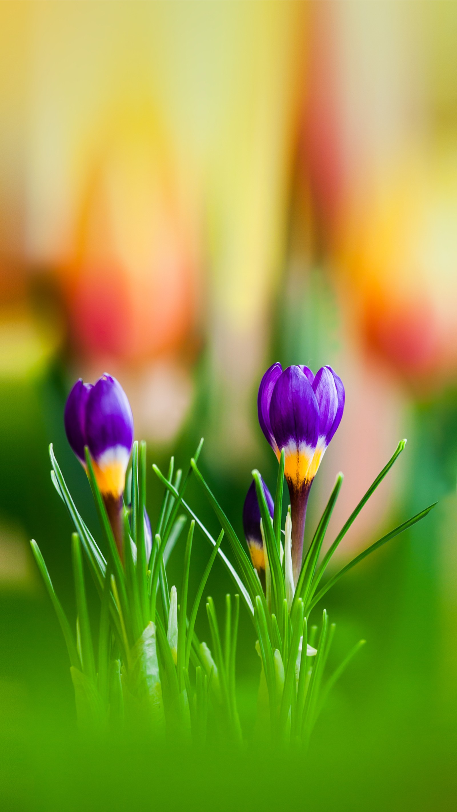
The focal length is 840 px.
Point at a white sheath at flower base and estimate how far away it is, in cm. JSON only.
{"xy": [289, 561], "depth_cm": 24.0}
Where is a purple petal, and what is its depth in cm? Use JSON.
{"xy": [267, 400], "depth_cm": 24.4}
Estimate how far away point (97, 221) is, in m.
0.284
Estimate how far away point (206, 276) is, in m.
0.291
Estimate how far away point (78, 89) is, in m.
0.280
